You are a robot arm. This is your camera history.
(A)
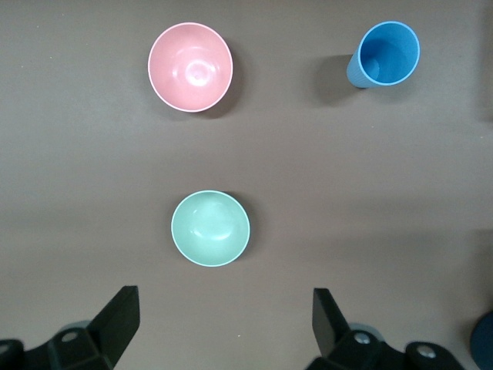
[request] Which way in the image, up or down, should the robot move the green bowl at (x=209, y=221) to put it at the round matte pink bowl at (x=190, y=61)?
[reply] up
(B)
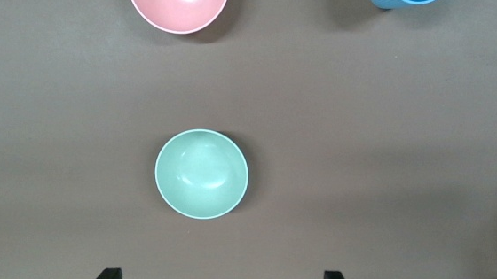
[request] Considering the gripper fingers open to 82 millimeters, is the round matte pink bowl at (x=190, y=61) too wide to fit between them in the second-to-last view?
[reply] yes
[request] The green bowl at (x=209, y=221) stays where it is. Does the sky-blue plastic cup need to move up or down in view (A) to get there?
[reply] down
